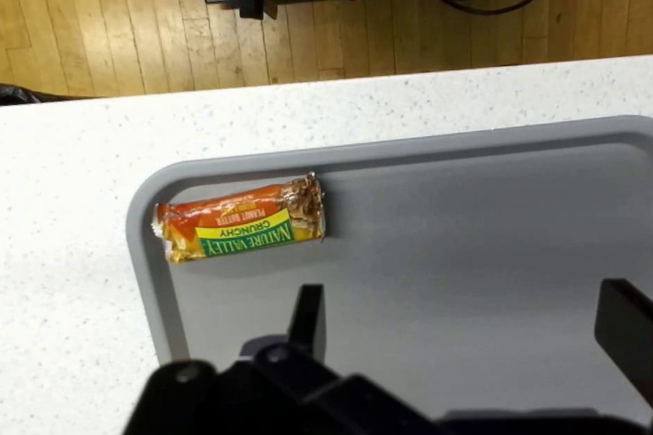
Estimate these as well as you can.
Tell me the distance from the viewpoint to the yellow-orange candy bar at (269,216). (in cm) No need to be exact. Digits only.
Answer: 36
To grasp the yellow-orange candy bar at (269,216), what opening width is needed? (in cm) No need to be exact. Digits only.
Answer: 4
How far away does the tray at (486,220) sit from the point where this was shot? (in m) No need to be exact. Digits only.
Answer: 0.38
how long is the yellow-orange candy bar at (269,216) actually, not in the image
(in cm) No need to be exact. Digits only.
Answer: 12
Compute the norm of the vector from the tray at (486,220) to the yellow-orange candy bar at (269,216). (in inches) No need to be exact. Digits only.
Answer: 6
